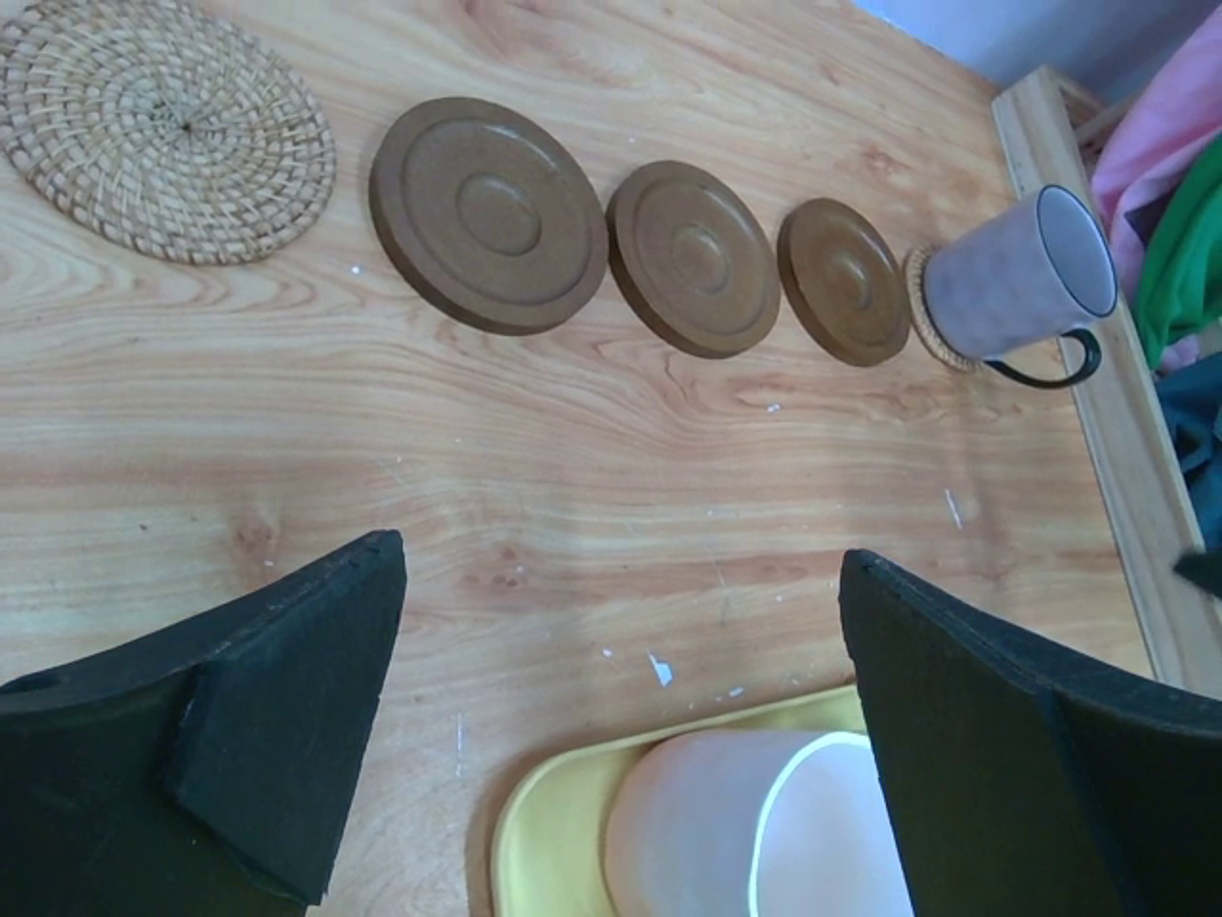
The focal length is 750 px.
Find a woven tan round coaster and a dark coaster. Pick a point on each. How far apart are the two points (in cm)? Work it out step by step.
Woven tan round coaster: pixel (149, 115), depth ≈ 26.0 cm
Dark coaster: pixel (485, 209), depth ≈ 32.6 cm
Difference across the image ≈ 10.8 cm
Depth difference = 32.6 - 26.0 = 6.6 cm
Straight-line distance = √(difference across the image² + depth difference²) = √(10.8² + 6.6²) = 12.7 cm
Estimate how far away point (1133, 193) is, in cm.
59.9
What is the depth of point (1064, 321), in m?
0.453
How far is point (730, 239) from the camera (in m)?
0.409
